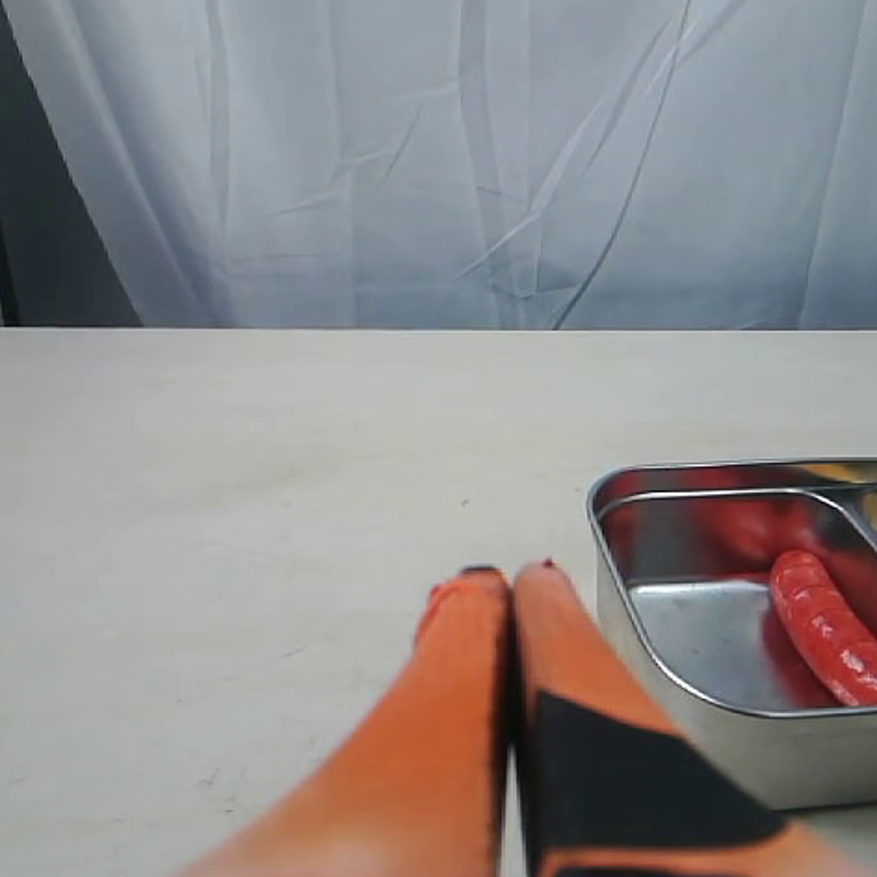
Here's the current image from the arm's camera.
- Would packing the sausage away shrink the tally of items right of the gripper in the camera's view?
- yes
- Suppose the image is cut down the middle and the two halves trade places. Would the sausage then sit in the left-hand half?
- yes
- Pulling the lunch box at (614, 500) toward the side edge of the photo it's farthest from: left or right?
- left
